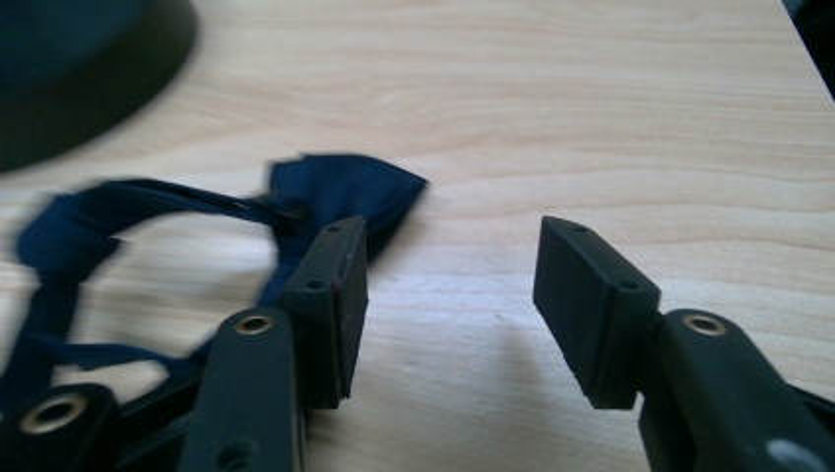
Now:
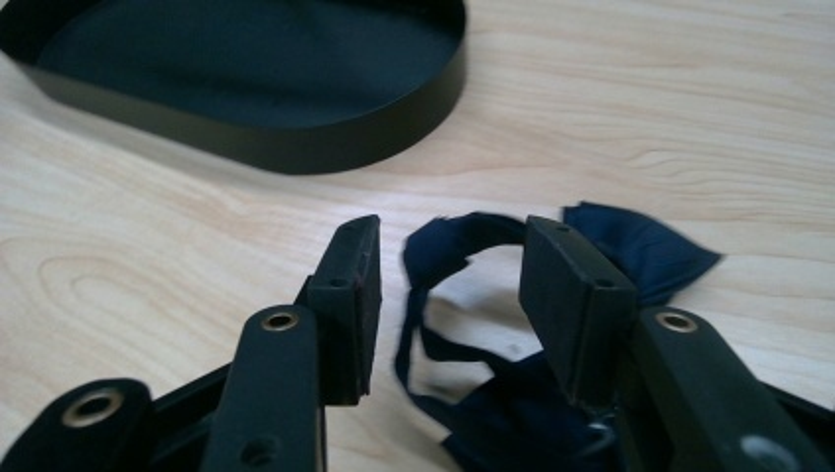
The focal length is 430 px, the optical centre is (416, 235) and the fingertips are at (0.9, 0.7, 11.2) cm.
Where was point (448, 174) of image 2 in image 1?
[160, 150]
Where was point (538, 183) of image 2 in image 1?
[262, 144]
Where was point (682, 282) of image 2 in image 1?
[395, 220]
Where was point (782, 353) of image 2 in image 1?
[499, 274]
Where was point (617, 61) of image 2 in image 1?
[361, 7]
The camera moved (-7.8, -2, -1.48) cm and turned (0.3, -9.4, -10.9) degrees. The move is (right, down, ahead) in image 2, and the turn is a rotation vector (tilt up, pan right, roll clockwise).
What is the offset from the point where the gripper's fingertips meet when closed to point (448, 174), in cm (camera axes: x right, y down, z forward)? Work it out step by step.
Same point in image 1: (160, 150)
Lens distortion: small
Corrected for the turn = (160, 150) rotated by (-0.3, 9.4, 10.9) degrees = (266, 122)
Parallax in x = 266 - 448 = -182 px
Pixels from centre = 266 - 416 = -150 px
Depth = (focal length × move right - pixels from centre × move ahead) / parallax = (430 × (-7.8) - (-150) × (-1.48)) / (-182) = (-3354 - 222) / (-182) = -3576 / (-182) = 19.6 cm
Right of the camera = (x - centre x) × depth / focal length = (448 - 416) × 19.6 / 430 = 1.5 cm
Down from the camera = (y - centre y) × depth / focal length = (174 - 235) × 19.6 / 430 = -2.8 cm
From the fingertips = (right, down, depth) - fingertips = (1.5, -2.8, 19.6) - (0.9, 0.7, 11.2) = (0.6, -3.5, 8.4) cm
Would closing now pinch that exact spot? no
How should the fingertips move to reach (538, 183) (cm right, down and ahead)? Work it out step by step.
Same point in image 1: (262, 144)
Lens distortion: small
Corrected for the turn = (262, 144) rotated by (-0.3, 9.4, 10.9) degrees = (356, 130)
Parallax in x = 356 - 538 = -182 px
Pixels from centre = 356 - 416 = -60 px
Depth = (focal length × move right - pixels from centre × move ahead) / parallax = (430 × (-7.8) - (-60) × (-1.48)) / (-182) = (-3354 - 88.8) / (-182) = -3442.8 / (-182) = 18.9 cm
Right of the camera = (x - centre x) × depth / focal length = (538 - 416) × 18.9 / 430 = 5.4 cm
Down from the camera = (y - centre y) × depth / focal length = (183 - 235) × 18.9 / 430 = -2.3 cm
From the fingertips = (right, down, depth) - fingertips = (5.4, -2.3, 18.9) - (0.9, 0.7, 11.2) = (4.5, -3.0, 7.7) cm
Would closing now pinch that exact spot? no
